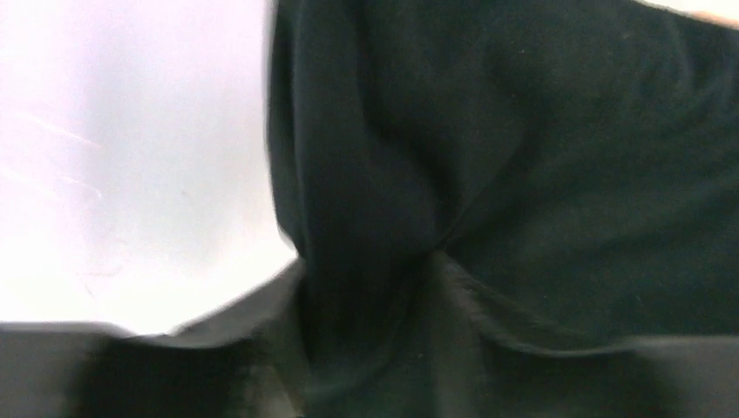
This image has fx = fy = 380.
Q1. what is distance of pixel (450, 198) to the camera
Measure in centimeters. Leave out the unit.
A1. 16.9

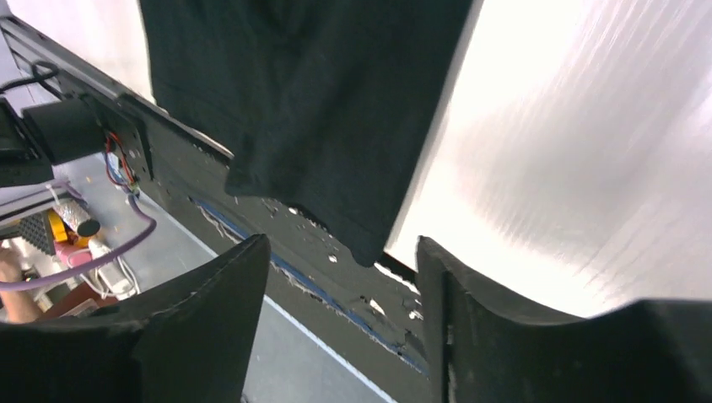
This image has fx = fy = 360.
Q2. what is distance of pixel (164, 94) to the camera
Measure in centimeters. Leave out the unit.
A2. 28.1

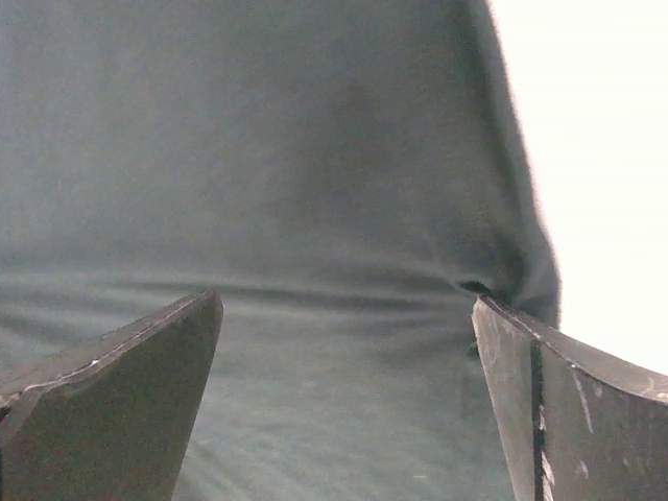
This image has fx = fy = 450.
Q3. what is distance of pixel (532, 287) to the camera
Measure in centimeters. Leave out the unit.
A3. 13.4

